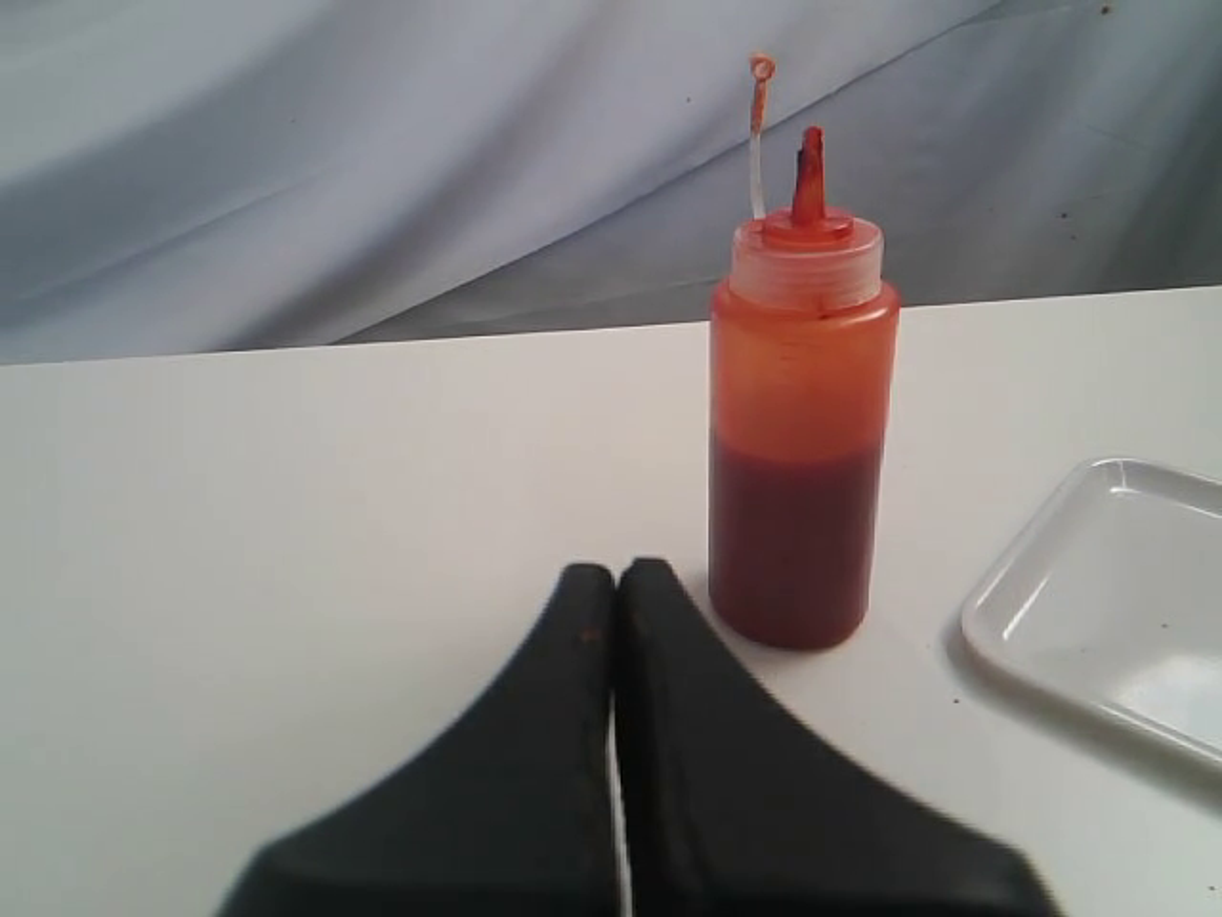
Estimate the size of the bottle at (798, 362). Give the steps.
Actual span ~ 20.0 cm
Endpoints: (769, 644), (822, 144)
Apparent span = sqrt((822 - 769)**2 + (644 - 144)**2) = 503 px
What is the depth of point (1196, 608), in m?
0.404
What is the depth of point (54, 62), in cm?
107.9
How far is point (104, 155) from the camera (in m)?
1.131
